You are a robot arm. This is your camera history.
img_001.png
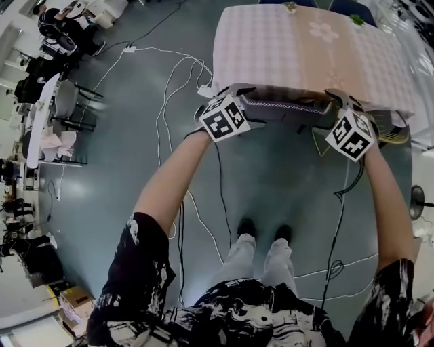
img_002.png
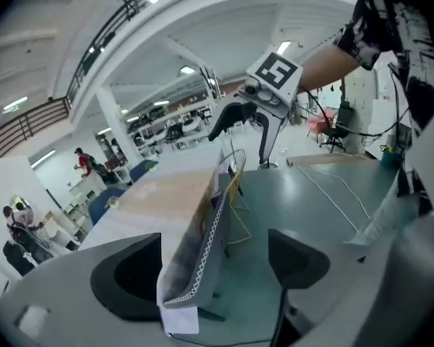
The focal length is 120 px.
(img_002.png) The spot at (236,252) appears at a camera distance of 0.92 meters.
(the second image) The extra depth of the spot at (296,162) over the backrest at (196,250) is 1.54 meters.
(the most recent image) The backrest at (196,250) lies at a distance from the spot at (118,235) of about 0.37 meters.
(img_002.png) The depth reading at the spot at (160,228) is 0.39 meters.
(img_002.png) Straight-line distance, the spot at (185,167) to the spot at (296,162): 2.06 meters.
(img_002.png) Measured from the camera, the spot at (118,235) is 0.39 meters away.
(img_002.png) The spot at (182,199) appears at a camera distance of 0.51 meters.
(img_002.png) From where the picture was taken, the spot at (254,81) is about 0.17 meters away.
